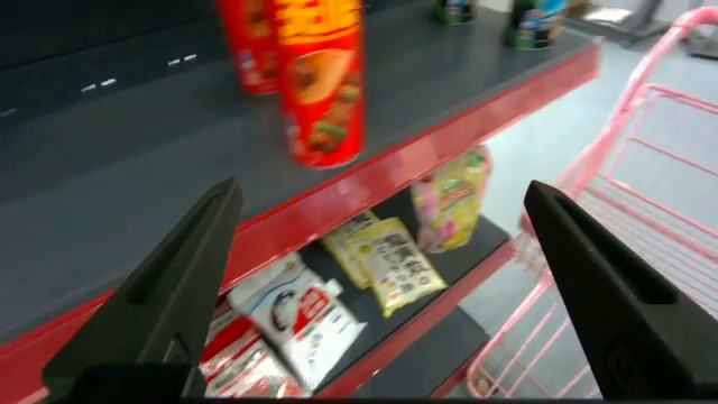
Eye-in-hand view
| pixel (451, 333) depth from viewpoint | 1023 mm |
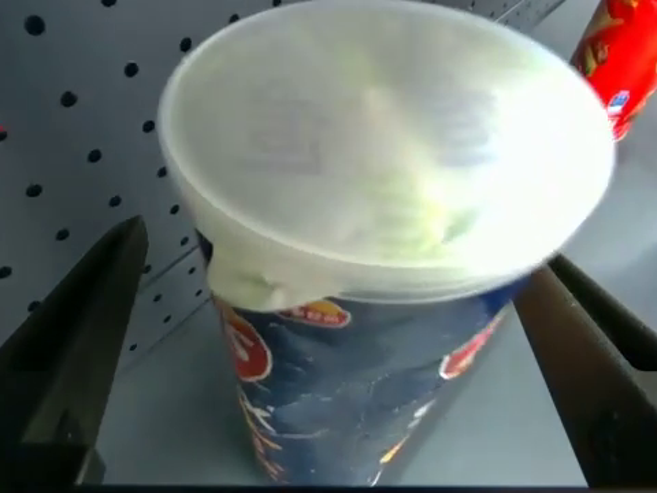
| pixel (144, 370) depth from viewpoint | 267 mm |
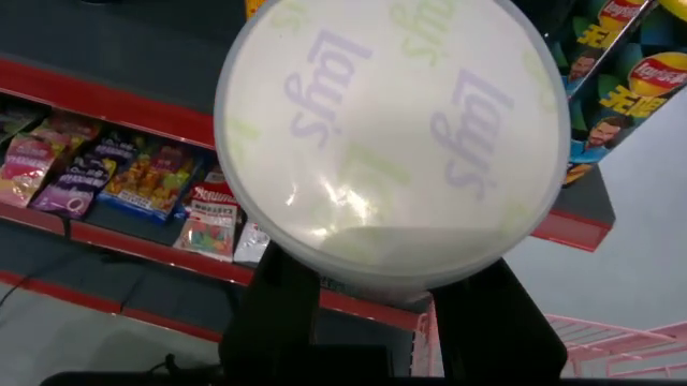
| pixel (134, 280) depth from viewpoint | 1079 mm |
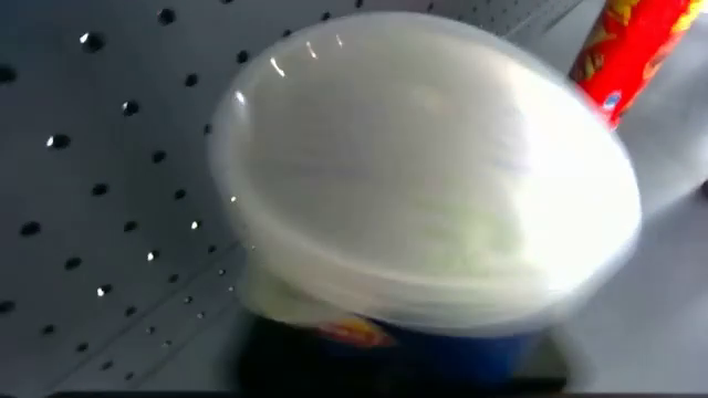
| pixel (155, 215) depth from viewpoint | 194 mm |
